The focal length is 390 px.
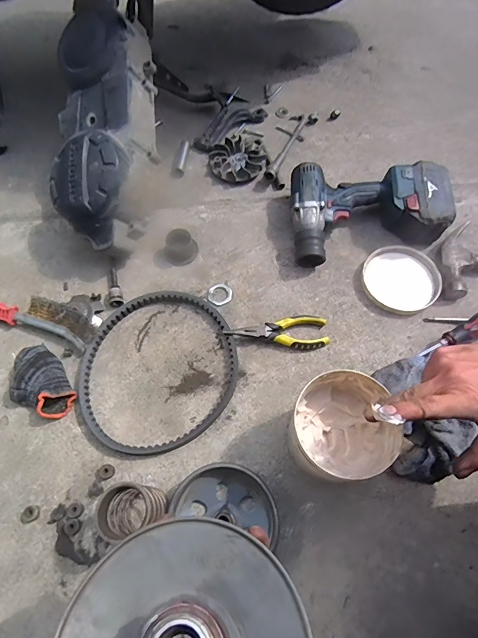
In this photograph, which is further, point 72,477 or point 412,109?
point 412,109

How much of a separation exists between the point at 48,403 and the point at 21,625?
0.253m

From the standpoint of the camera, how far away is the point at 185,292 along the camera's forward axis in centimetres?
63.4

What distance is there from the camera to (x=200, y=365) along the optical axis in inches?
22.98

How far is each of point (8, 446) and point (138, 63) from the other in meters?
0.606

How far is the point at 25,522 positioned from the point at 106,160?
50.3 centimetres

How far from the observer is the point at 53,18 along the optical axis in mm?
960

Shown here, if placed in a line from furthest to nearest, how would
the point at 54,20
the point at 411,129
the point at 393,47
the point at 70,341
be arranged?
1. the point at 54,20
2. the point at 393,47
3. the point at 411,129
4. the point at 70,341

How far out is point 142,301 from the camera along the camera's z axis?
24.22 inches

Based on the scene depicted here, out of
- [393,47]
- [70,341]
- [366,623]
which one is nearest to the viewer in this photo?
[366,623]

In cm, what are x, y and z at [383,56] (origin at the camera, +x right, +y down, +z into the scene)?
(32.3, -58.5, 86.0)

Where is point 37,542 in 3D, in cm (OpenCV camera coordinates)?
(-25.1, 27.8, 47.9)

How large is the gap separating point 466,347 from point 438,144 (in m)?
0.533

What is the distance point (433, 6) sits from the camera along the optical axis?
950 millimetres

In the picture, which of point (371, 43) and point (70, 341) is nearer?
point (70, 341)

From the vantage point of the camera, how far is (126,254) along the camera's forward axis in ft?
2.163

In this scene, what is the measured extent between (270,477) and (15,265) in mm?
543

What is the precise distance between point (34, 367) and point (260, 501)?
0.364 m

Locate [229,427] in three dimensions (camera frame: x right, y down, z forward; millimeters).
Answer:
(-14, 153, 540)

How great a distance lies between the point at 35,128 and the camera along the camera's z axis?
797 millimetres

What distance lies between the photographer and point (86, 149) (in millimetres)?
562

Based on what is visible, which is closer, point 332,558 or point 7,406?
point 332,558

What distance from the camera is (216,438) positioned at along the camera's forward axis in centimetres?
53.4
